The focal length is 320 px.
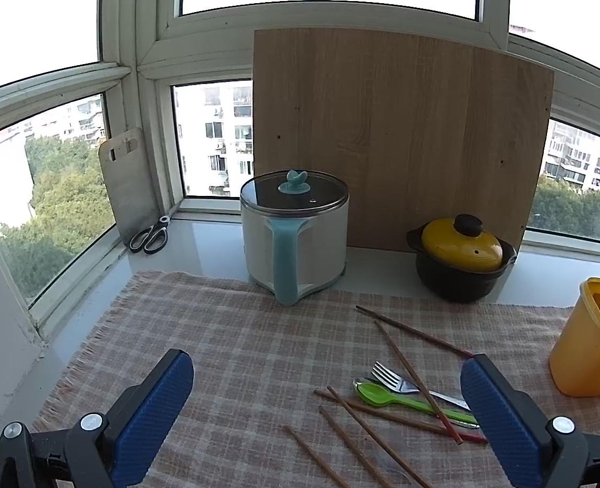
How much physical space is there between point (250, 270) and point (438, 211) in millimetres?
361

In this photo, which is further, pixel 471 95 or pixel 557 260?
pixel 557 260

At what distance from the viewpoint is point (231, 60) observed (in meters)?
0.546

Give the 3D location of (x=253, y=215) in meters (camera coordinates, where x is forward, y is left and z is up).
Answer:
(0.459, 0.066, 0.041)

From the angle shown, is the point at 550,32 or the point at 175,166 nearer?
the point at 550,32

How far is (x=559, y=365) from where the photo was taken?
322 millimetres

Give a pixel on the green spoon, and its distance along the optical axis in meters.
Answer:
(378, 396), 0.346 meters

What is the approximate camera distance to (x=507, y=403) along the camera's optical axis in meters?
0.070

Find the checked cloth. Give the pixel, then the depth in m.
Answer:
[228, 456], 0.288 m

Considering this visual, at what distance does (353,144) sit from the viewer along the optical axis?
1.809 ft

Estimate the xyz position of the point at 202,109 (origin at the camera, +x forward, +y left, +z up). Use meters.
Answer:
(0.675, 0.225, 0.308)

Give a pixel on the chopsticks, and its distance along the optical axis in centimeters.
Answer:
[377, 475], 26.3 centimeters

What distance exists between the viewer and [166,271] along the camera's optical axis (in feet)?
1.879

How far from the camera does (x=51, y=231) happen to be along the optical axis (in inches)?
19.27

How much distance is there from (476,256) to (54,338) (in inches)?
27.83

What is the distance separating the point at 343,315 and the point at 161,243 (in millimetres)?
423

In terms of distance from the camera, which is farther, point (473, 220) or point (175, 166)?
point (175, 166)

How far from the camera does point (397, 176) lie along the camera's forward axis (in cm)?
56.0

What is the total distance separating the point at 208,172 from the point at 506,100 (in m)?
0.664

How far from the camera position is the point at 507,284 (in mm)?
523
